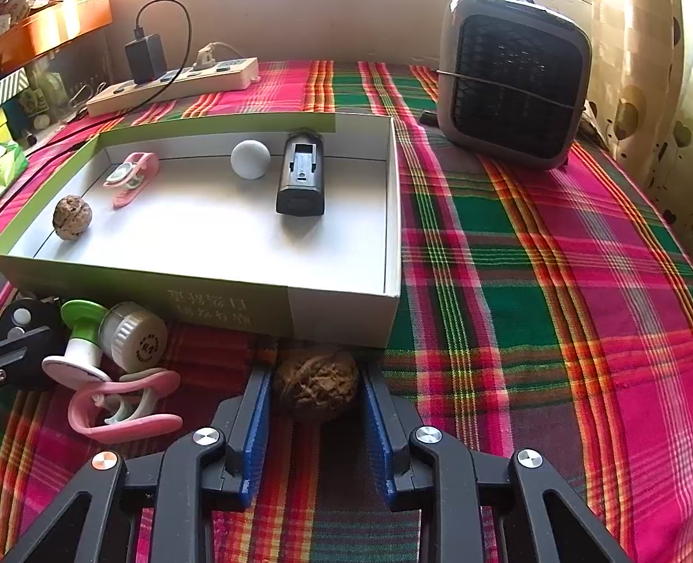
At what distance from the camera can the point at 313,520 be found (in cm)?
9.3

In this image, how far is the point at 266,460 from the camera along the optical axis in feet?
0.349

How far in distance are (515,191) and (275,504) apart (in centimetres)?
23.1

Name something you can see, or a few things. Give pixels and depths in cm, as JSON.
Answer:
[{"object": "grey heater", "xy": [515, 80], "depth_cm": 18.8}, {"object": "plaid cloth", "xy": [565, 302], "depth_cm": 15.5}]

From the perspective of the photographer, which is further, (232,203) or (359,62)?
(359,62)

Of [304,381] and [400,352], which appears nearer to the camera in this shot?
[304,381]

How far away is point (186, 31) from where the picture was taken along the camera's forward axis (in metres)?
0.422

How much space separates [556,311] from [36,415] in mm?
263

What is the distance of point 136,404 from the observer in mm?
105

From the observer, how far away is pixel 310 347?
0.389ft

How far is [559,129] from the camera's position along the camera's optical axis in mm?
198

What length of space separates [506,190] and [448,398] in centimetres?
16.0

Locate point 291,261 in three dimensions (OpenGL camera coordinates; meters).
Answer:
(-0.027, 0.010, -0.165)

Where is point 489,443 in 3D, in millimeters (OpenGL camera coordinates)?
(56, -61, -111)

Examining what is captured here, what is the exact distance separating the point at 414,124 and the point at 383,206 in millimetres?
138

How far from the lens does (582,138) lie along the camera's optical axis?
0.318 metres

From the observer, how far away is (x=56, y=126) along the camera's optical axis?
1.196ft

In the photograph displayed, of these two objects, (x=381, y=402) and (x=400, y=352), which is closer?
(x=381, y=402)
